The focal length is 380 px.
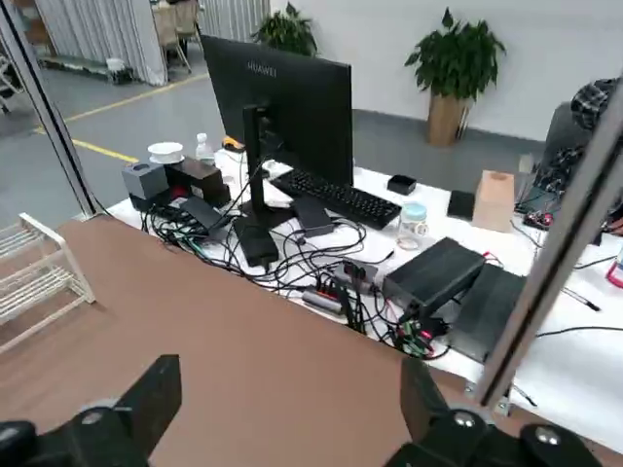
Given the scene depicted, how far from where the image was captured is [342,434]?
627 mm

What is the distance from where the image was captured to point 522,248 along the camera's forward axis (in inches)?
40.29

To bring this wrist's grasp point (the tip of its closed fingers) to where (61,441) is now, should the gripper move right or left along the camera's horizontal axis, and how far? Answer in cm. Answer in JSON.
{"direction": "left", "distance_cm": 5.4}

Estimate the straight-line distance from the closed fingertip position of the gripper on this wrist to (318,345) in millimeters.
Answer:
635

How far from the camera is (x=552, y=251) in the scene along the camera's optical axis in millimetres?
449

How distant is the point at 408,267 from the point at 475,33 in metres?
2.743

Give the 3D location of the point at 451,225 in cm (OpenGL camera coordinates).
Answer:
(40.9, 4.0, -111.8)

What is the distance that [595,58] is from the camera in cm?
265.4

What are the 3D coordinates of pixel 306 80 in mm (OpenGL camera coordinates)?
(-16, 363, -861)

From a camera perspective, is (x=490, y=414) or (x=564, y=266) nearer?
(x=564, y=266)

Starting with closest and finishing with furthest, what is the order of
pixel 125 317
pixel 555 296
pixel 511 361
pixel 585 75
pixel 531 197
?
pixel 555 296
pixel 511 361
pixel 125 317
pixel 531 197
pixel 585 75

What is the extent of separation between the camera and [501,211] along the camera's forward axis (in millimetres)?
1069

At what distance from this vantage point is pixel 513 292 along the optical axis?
819 mm

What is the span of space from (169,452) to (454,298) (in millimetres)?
652

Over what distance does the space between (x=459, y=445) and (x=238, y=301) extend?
2.673 ft

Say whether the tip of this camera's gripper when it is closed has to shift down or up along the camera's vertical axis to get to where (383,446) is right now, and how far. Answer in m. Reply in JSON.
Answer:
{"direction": "down", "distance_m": 0.287}

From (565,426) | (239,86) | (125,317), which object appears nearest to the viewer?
(565,426)

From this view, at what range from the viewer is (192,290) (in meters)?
0.897

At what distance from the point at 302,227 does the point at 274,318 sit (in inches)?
13.06

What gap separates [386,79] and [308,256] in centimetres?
303.2

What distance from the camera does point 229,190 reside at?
1197 mm

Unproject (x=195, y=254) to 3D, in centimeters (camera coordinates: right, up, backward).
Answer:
(-31.3, -4.1, -100.2)

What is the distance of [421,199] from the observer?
122.9cm

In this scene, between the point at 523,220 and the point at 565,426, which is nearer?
the point at 565,426

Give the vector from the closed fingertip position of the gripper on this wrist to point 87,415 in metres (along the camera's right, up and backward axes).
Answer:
(-0.050, 0.005, 0.060)

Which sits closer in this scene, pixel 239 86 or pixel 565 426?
pixel 565 426

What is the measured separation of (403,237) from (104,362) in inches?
29.69
